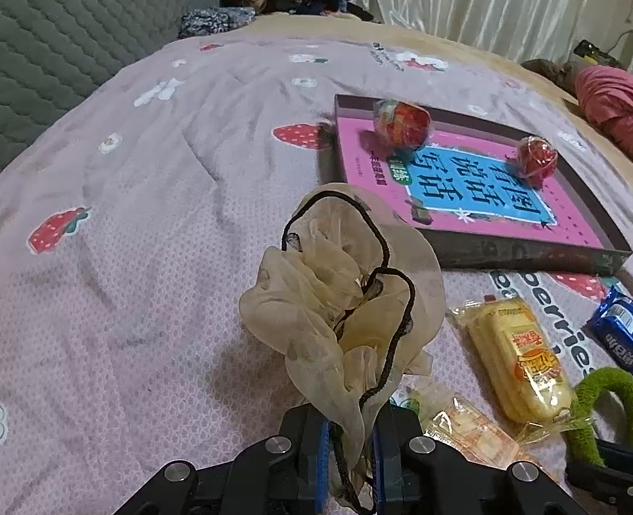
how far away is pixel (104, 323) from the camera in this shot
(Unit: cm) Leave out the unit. 16.8
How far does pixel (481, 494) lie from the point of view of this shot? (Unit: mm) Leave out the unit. 56
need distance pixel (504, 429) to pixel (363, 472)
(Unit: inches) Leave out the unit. 4.1
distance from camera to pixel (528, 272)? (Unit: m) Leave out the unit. 0.236
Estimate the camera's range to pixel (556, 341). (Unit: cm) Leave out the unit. 18.5
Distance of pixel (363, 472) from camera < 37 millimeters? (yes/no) No.
